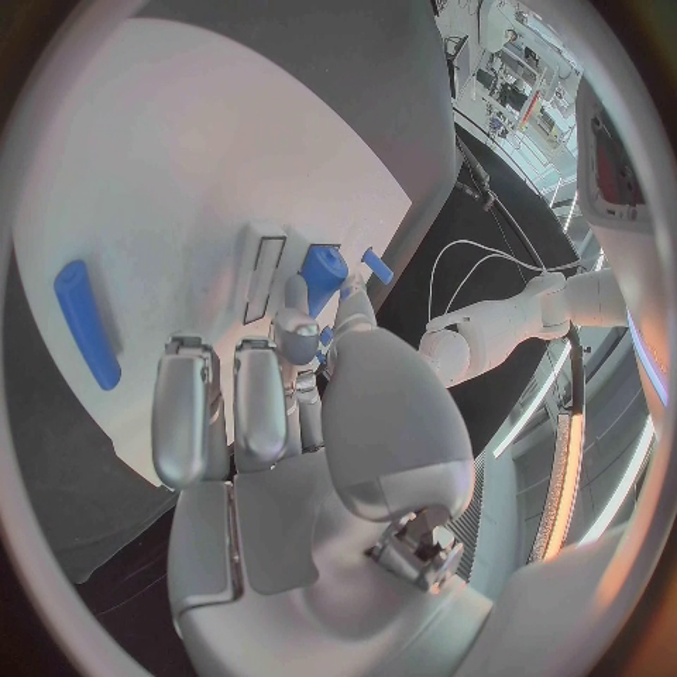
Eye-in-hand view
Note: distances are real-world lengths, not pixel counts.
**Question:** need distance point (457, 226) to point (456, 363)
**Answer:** Around 504 mm.

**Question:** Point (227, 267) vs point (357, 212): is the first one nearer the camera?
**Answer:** Yes.

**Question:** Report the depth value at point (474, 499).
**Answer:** About 1188 mm from the camera.

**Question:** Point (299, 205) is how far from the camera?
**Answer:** About 110 mm from the camera.

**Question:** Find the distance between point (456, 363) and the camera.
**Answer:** That's 292 mm.

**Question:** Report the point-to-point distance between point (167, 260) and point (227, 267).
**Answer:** Looks like 36 mm.

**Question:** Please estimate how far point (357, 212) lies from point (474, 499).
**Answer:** Close to 2063 mm.

